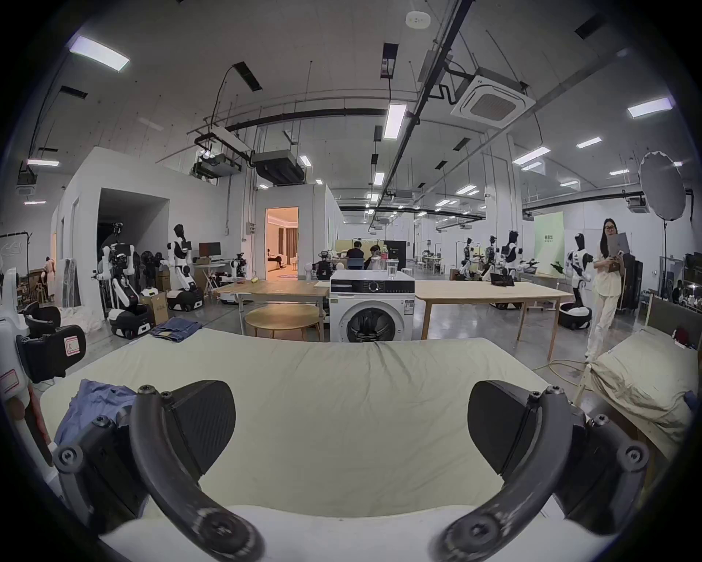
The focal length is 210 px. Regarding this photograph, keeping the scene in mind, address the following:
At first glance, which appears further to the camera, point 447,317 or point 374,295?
point 447,317

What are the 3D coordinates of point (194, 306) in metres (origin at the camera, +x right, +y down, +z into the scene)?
(-2.778, 0.441, 3.010)

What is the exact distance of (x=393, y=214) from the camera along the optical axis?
7.83 meters

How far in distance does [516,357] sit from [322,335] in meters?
2.06

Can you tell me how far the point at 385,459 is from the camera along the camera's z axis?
0.36 m

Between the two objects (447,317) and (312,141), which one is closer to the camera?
(447,317)

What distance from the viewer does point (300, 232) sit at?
619.1 centimetres

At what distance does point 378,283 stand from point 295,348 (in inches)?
26.86

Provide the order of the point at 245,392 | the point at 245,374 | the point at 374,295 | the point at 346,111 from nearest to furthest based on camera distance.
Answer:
1. the point at 245,392
2. the point at 245,374
3. the point at 374,295
4. the point at 346,111

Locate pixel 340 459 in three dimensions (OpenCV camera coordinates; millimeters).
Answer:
(-23, 409, 363)

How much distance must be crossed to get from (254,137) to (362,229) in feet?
16.89

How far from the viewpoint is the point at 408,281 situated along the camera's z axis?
136.9cm

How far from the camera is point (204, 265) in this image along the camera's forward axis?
3.92m

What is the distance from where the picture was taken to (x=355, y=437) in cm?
43.4

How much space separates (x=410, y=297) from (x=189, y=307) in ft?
11.71

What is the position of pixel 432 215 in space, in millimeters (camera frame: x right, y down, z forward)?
(3218, -2594, 7533)

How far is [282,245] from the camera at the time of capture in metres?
6.59

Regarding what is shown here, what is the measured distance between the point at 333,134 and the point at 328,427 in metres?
7.87

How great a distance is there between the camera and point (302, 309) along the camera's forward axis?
6.785 feet

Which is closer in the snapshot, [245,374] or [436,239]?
[245,374]

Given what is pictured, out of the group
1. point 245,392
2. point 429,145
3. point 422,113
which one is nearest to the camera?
point 245,392

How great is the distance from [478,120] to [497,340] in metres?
3.35

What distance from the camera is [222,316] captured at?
2897mm
